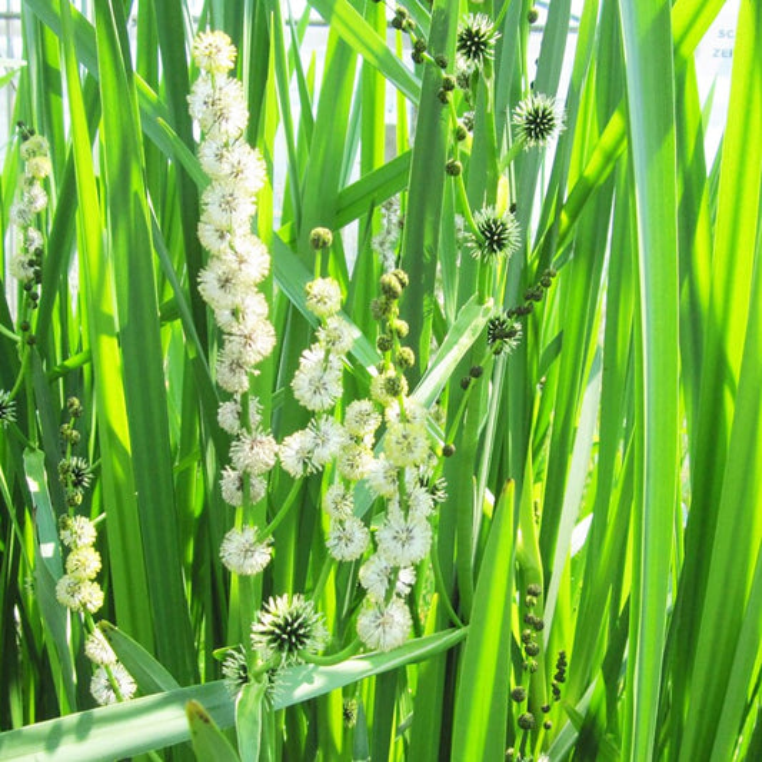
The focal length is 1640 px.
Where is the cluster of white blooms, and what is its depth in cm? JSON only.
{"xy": [232, 285], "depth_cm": 48.1}
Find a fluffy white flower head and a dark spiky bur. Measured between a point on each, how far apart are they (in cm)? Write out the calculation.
Fluffy white flower head: at (385, 624), depth ≈ 49.2 cm
Dark spiky bur: at (288, 629), depth ≈ 50.9 cm
Difference across the image ≈ 3.0 cm
Depth difference = 50.9 - 49.2 = 1.7 cm
Distance = √(difference across the image² + depth difference²) = √(3.0² + 1.7²) = 3.4 cm
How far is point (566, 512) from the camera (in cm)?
67.9
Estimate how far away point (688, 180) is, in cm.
65.2
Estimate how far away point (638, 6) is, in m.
0.490
